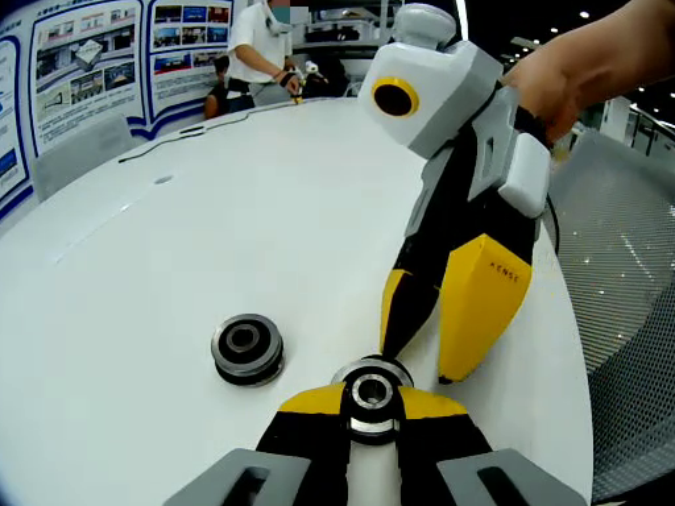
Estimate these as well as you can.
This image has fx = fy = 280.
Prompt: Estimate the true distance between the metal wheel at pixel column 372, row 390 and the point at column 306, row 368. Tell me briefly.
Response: The distance is about 4.4 cm.

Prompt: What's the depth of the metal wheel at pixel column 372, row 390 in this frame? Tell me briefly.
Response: Depth: 12.3 cm.

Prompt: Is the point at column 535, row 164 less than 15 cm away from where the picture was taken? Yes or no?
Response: yes

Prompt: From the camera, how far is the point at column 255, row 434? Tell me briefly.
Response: Approximately 11.7 cm.

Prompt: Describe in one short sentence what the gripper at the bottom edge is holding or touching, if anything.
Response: It is gripping a round black and silver metal part between its yellow-tipped fingers.

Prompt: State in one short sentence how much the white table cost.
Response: The photo can't show what the table cost.

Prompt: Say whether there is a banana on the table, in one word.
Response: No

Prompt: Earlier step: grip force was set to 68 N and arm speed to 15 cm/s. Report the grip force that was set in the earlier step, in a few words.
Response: 68 N

